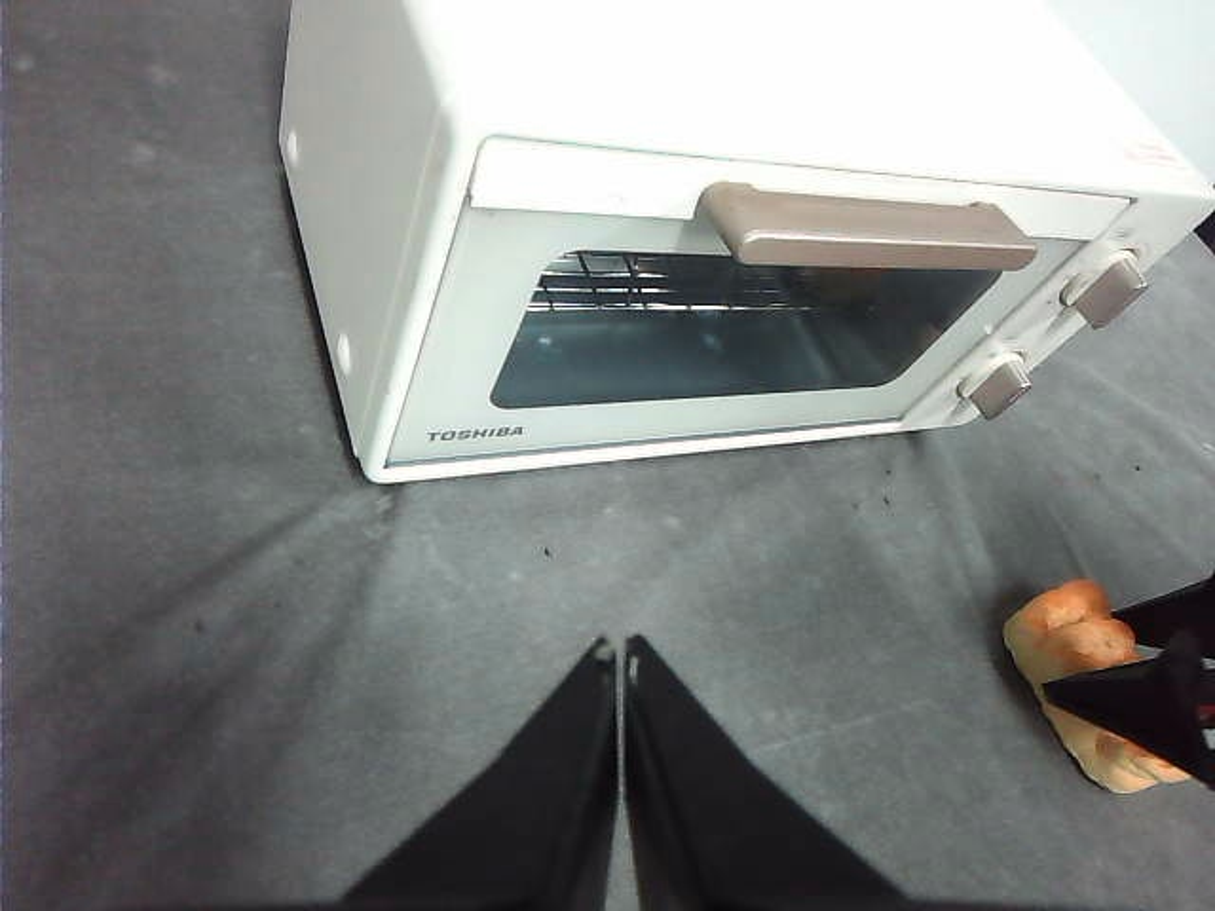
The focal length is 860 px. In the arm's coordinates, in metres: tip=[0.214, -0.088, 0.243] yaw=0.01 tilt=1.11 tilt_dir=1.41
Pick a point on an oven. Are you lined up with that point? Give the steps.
Oven: pixel (760, 249)
Spot straight below the gripper: below the image
Gap right in the image ≈ 0.052 m
Gap up in the image ≈ 0.159 m
Image right, in the arm's axes = (cos(yaw), sin(yaw)) = (cos(0.01), sin(0.01)) = (1.000, 0.010)
Image up, in the arm's axes = (-sin(yaw), cos(yaw)) = (-0.010, 1.000)
Move = gap right * image right + gap up * image up = 0.052 * (1.000, 0.010) + 0.159 * (-0.010, 1.000) = (0.050, 0.160) m
New position = tip + move = (0.214, -0.088) + (0.050, 0.160) = (0.264, 0.072) m
Distance to move = sqrt(0.050^2 + 0.160^2) = 0.168 m
Lined up (within 0.02 m)? 0.168 >= 0.02, so no
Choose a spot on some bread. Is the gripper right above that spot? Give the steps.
Bread: pixel (1067, 636)
Spot straight below the gripper: below the image
Gap right in the image ≈ 0.301 m
Gap up in the image ≈ 0.160 m
Image right, in the arm's axes = (cos(yaw), sin(yaw)) = (cos(0.01), sin(0.01)) = (1.000, 0.010)
Image up, in the arm's axes = (-sin(yaw), cos(yaw)) = (-0.010, 1.000)
Move = gap right * image right + gap up * image up = 0.301 * (1.000, 0.010) + 0.160 * (-0.010, 1.000) = (0.299, 0.163) m
New position = tip + move = (0.214, -0.088) + (0.299, 0.163) = (0.513, 0.075) m
Distance to move = sqrt(0.299^2 + 0.163^2) = 0.341 m
Lined up (within 0.02 m)? 0.341 >= 0.02, so no
